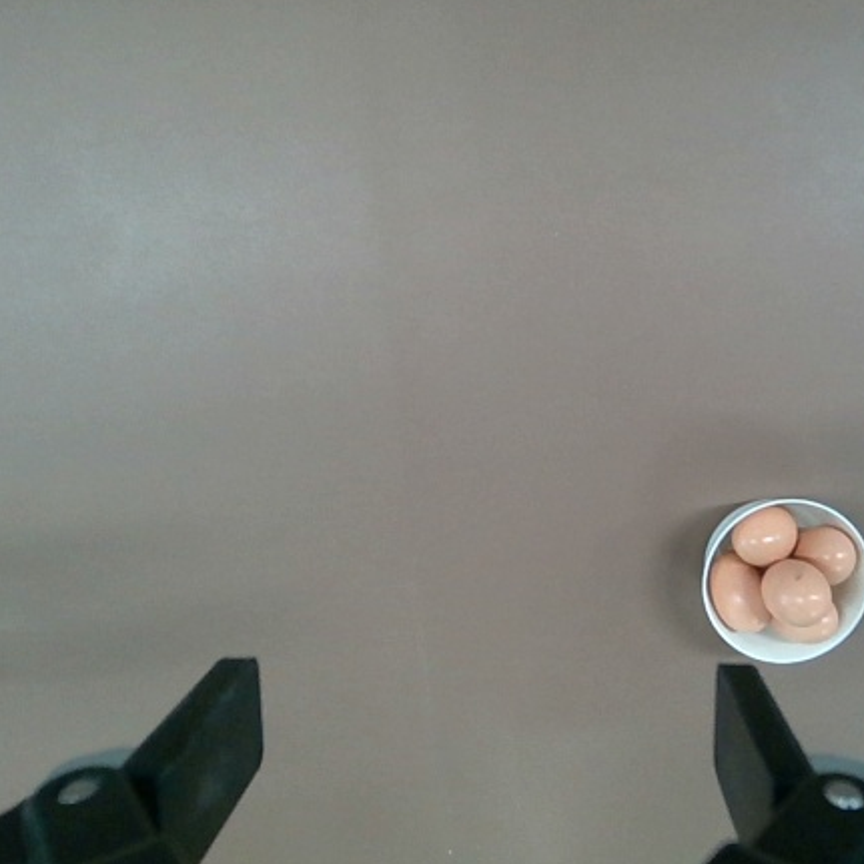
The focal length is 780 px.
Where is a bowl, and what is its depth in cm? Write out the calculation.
Location: (766, 646)
Opposite edges: (786, 500), (786, 662)
Size in pixels = 662 - 500 = 162 px
Physical size ~ 11.3 cm
Distance = focal length * physical size / size in pixels = 780 * 11.3 / 162 = 54.4 cm
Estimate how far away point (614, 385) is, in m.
0.56
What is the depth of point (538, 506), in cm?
56.8
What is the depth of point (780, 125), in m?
0.54
